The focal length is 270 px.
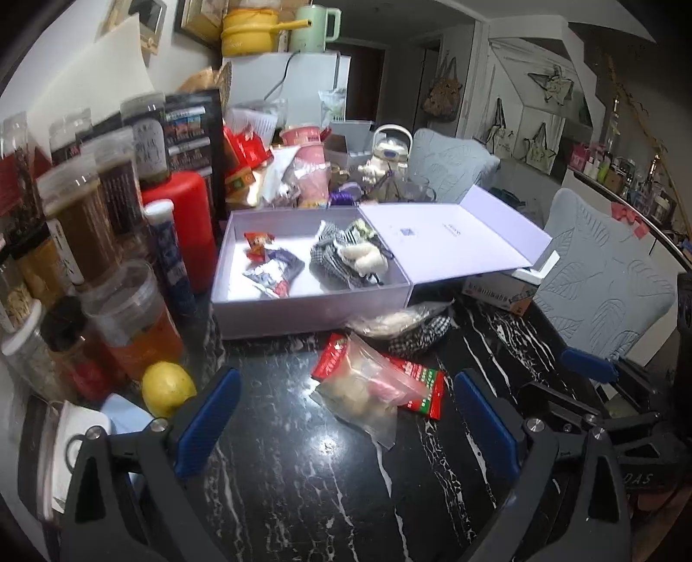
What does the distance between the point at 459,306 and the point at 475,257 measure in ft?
0.256

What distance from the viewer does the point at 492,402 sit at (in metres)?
0.079

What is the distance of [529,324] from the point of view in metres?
0.356

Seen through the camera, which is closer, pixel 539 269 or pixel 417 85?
pixel 539 269

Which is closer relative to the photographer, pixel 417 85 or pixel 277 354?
pixel 277 354

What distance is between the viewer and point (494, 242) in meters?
0.385

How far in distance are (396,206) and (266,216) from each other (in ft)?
0.758

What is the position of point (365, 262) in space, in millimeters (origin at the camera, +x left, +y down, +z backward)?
(-25, -36, -314)

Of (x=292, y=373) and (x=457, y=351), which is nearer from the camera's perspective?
(x=292, y=373)

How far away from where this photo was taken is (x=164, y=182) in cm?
24.5

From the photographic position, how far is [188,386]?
19.4cm

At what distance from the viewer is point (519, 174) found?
1839 millimetres

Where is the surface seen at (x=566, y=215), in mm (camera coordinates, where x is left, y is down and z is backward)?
(-593, -207, -502)

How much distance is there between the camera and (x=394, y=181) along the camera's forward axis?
48.4 centimetres

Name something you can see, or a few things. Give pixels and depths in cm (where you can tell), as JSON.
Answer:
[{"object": "lemon", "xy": [166, 386], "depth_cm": 17.6}, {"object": "box lid", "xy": [449, 233], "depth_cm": 39.0}, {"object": "carton", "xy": [497, 292], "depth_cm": 36.5}, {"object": "white plush", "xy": [360, 254], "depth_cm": 32.7}, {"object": "red packet", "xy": [421, 382]}, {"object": "red canister", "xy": [186, 225], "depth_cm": 26.8}]

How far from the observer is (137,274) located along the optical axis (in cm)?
18.9

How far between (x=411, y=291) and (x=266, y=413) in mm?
207

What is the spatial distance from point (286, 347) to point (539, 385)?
0.809 feet
